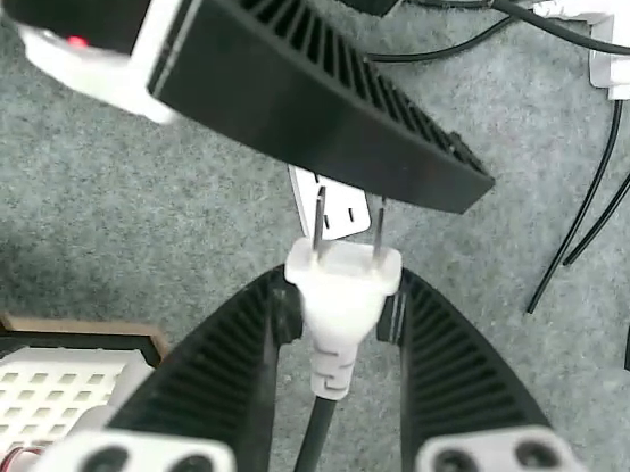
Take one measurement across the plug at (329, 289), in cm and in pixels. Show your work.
Physical size ≈ 2.4 cm
Edges: (285, 268), (381, 313)
Size in the image = sqrt((381 - 285)^2 + (313 - 268)^2) = 106 px
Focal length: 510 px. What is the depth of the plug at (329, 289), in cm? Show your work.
Distance from the camera = focal length * physical size / size in the image = 510 * 2.4 / 106 = 11.5 cm
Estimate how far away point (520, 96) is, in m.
0.28
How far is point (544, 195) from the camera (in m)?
0.29
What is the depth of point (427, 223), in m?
0.27
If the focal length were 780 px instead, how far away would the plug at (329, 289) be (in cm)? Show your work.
Distance from the camera = focal length * physical size / size in the image = 780 * 2.4 / 106 = 17.7 cm
